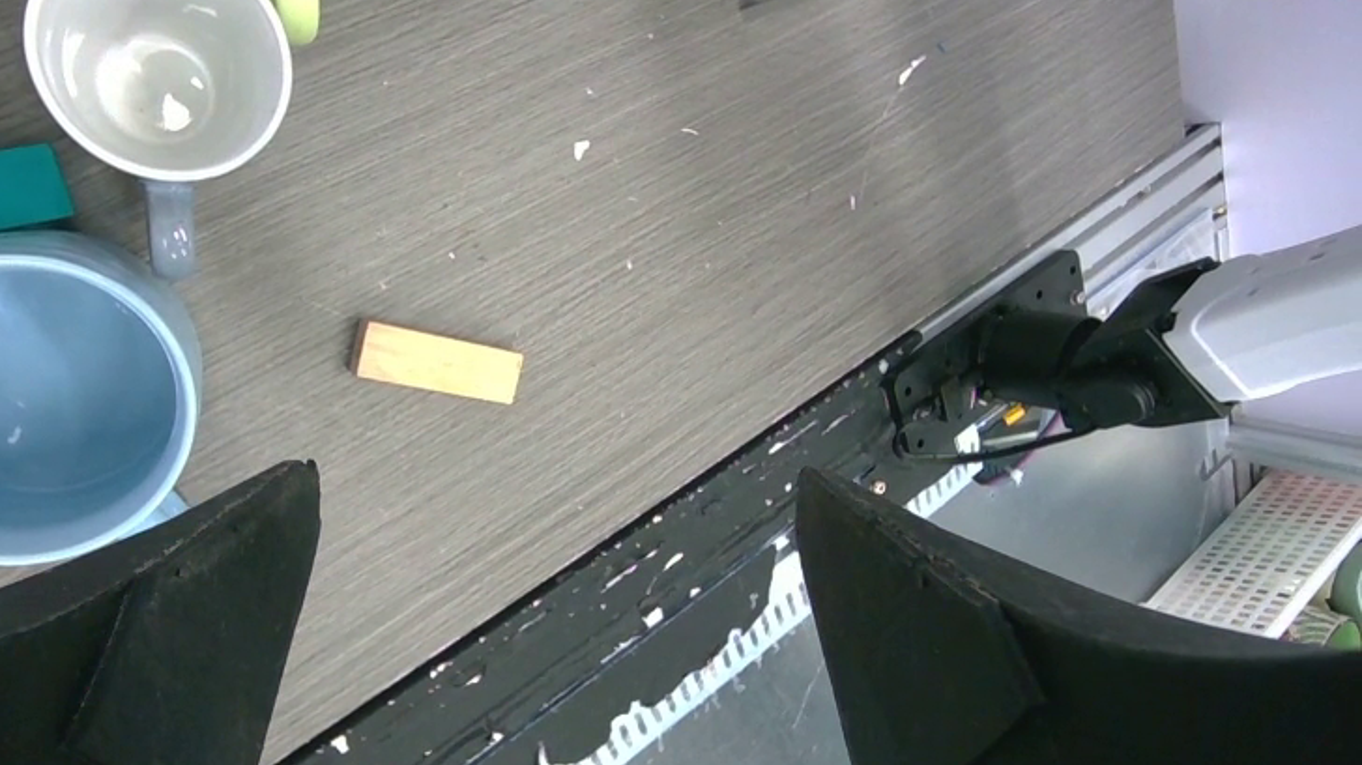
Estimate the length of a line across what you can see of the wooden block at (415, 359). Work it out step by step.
Physical size ≈ 7.5 cm
Endpoints: (356, 346), (517, 381)
Size in pixels = sqrt((517 - 356)^2 + (381 - 346)^2) = 165 px
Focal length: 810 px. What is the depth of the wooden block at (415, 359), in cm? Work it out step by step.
Distance from the camera = focal length * physical size / size in pixels = 810 * 7.5 / 165 = 36.8 cm
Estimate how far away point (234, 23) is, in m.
0.253
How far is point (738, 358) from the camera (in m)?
0.458
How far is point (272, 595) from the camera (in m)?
0.125
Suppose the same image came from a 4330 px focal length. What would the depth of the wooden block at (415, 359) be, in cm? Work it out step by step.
Distance from the camera = focal length * physical size / size in pixels = 4330 * 7.5 / 165 = 196.8 cm
